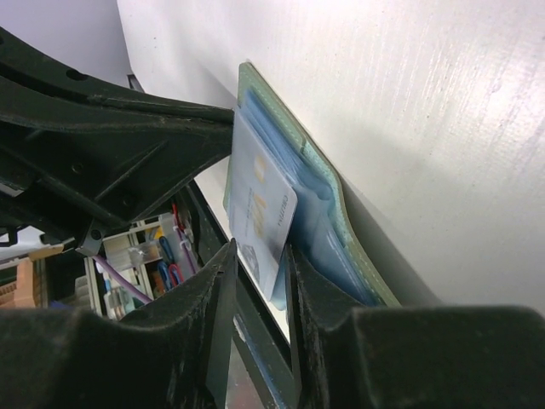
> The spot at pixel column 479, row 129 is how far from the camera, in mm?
Looks like 66 mm.
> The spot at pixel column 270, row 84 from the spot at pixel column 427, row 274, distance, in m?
The distance is about 0.094 m.
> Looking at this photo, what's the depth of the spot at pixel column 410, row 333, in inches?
It's roughly 1.3 in from the lens.
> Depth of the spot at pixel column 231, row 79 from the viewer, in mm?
The spot at pixel column 231, row 79 sits about 174 mm away.
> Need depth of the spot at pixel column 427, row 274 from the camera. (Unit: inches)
3.5 in from the camera.
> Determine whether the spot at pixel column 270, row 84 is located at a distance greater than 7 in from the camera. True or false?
false
